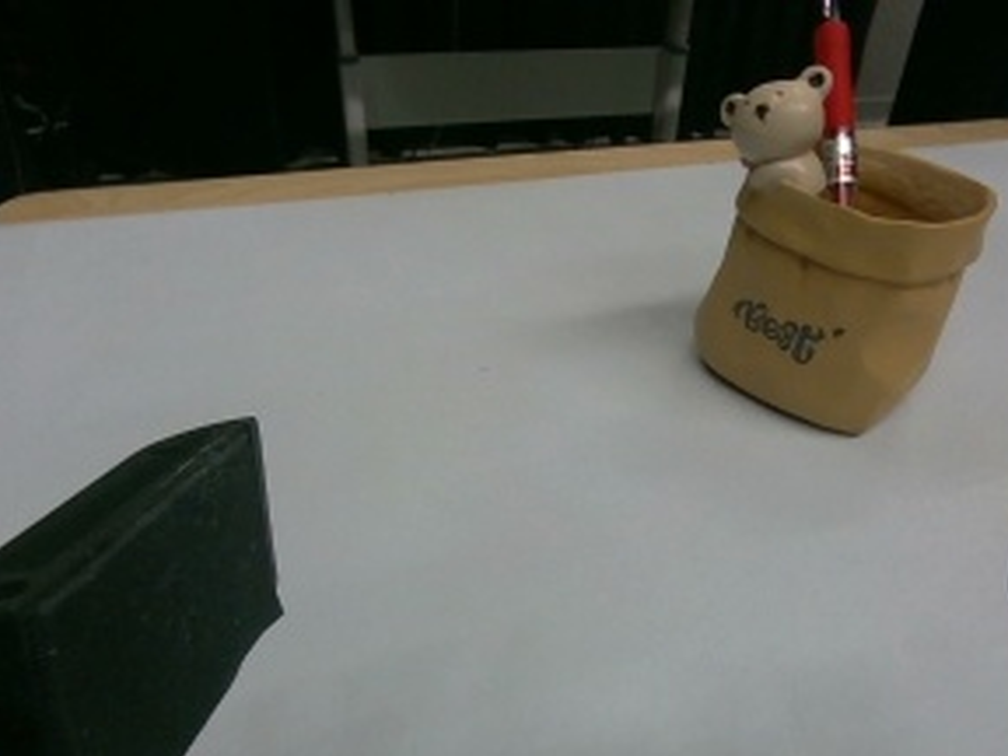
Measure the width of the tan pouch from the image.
3 in

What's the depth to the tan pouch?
9 in

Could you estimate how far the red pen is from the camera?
10 in

